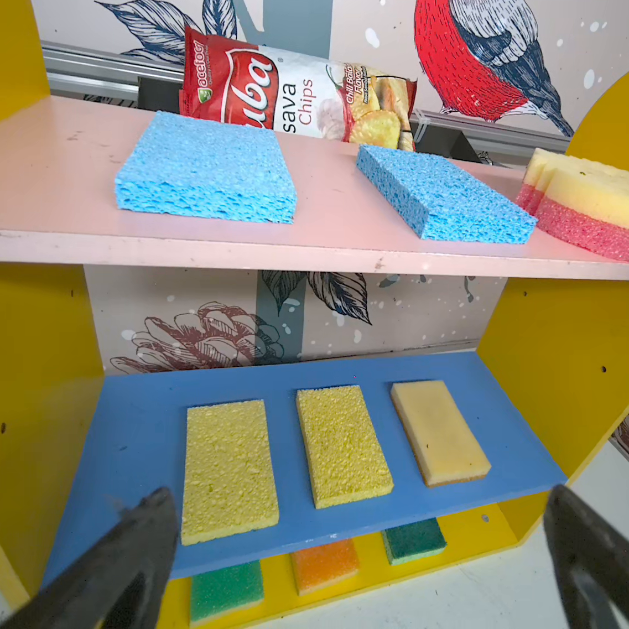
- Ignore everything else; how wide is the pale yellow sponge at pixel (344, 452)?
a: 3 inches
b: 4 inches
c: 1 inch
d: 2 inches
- a
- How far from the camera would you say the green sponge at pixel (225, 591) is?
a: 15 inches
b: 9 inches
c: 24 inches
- a
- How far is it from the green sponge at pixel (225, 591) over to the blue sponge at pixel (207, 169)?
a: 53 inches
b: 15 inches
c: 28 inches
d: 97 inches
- b
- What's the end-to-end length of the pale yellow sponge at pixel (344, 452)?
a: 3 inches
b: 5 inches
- b
